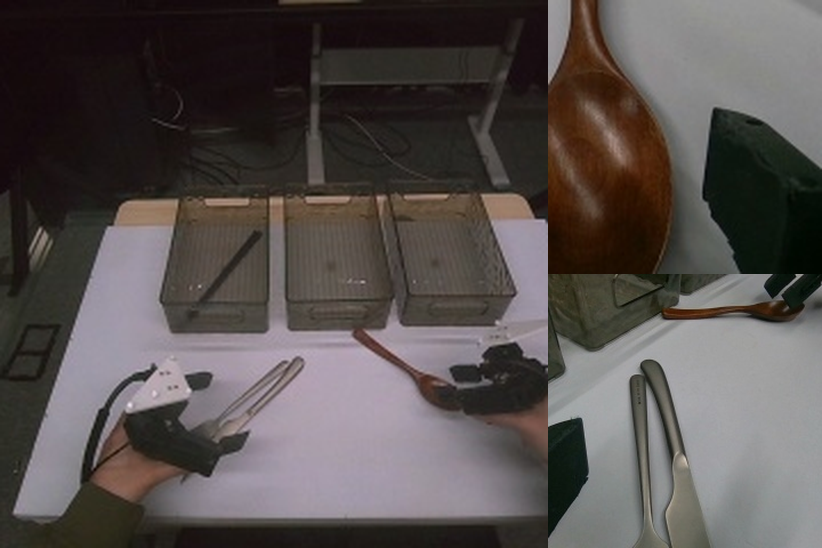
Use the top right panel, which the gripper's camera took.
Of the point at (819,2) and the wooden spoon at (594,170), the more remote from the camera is the point at (819,2).
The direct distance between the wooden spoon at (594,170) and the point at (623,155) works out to 1.3 cm.
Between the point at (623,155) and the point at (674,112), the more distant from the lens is the point at (674,112).
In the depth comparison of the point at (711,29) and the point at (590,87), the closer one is the point at (590,87).
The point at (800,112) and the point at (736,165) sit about 5.1 cm from each other.
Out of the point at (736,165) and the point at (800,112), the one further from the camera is the point at (800,112).
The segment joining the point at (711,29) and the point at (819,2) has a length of 3.2 cm.
